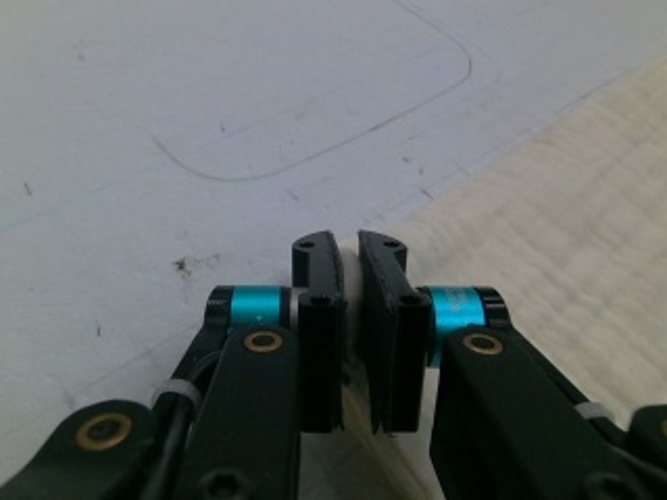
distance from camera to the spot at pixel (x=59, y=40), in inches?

about 7.1 in

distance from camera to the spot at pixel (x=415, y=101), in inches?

about 7.3 in

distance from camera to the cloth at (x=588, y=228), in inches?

about 6.2 in

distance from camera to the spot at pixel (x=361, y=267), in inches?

about 3.9 in

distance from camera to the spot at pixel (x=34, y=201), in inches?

about 5.2 in

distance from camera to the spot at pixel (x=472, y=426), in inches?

about 2.5 in

